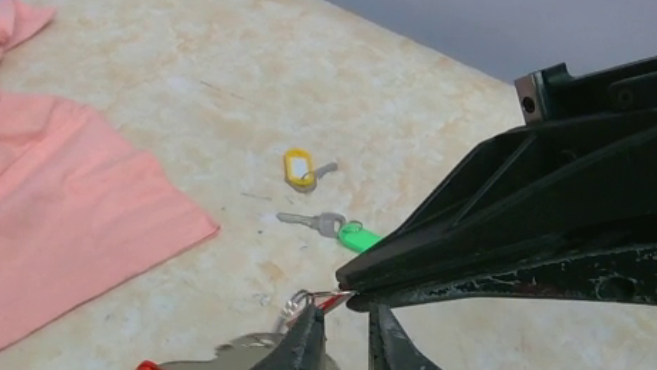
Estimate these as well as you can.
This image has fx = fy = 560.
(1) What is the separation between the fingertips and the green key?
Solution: 0.273m
